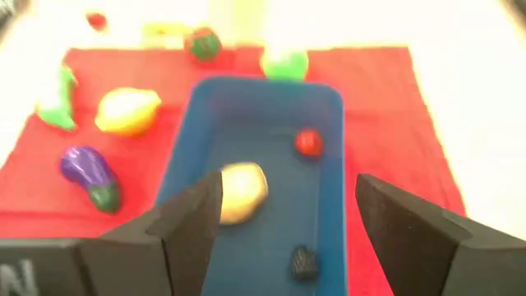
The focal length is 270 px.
| sideways offset of the red cloth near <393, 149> from fingertips (cm; count right as positive) | +12.2 |
| the cherry near <309, 141> lateral side relative to the gripper | right |
| gripper approach distance the cherry near <309, 141> (cm) | 14.2 |
